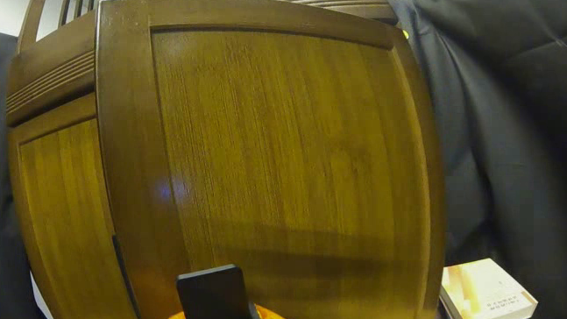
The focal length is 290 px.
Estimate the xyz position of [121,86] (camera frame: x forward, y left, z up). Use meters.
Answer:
(0.137, 0.090, 0.051)

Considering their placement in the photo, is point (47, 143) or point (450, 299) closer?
point (47, 143)

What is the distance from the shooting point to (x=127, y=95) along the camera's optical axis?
13.9 cm

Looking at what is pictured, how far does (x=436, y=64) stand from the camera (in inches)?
39.14

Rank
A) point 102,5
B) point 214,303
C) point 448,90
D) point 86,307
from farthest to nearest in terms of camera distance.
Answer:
1. point 448,90
2. point 86,307
3. point 102,5
4. point 214,303

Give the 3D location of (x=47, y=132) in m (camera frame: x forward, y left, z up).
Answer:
(0.276, 0.306, 0.052)

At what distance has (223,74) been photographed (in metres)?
0.165

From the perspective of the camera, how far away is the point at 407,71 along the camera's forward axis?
0.753ft

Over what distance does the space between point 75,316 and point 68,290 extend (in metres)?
0.059

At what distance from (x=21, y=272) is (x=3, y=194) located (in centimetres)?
33.6

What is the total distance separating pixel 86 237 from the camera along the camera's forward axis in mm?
274

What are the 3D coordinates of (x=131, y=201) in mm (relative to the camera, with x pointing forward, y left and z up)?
(135, 82, -25)

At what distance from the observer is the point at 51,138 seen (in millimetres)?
276

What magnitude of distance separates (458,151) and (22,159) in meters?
1.232

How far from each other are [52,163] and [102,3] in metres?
0.265

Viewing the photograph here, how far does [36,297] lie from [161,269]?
1.065m

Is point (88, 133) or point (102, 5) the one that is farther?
point (88, 133)

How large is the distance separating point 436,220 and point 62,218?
1.443ft

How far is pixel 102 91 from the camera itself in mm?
132

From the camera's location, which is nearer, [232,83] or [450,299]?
[232,83]

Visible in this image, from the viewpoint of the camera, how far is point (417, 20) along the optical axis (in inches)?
41.82

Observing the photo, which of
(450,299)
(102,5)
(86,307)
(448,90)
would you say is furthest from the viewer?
(448,90)

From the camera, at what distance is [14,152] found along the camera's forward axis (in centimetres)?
27.5
